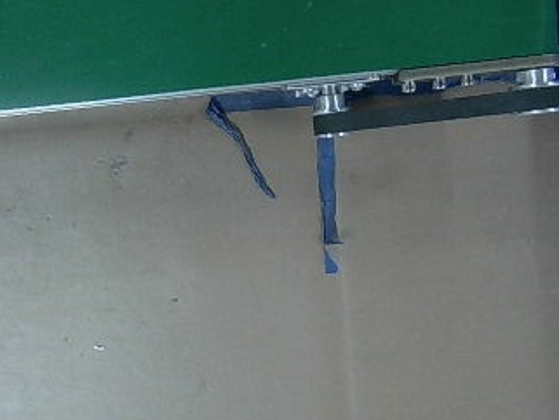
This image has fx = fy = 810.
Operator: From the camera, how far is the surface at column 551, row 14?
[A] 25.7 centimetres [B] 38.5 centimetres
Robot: [B]
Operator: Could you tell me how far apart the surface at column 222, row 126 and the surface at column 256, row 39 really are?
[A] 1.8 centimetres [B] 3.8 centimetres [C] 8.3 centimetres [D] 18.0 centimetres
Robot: [C]
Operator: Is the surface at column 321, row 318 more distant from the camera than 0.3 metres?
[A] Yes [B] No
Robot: [A]
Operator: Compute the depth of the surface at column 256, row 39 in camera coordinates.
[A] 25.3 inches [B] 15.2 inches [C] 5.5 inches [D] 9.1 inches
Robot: [B]
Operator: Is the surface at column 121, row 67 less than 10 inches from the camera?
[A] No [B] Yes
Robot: [A]
